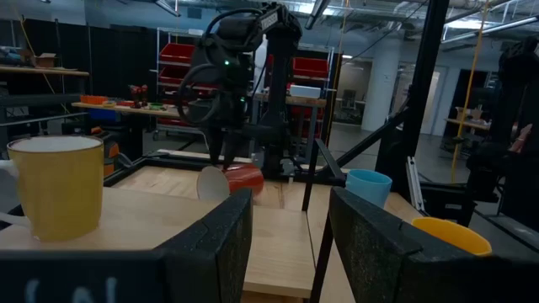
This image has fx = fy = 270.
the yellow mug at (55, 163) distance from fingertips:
31.8 cm
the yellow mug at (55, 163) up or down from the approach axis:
down
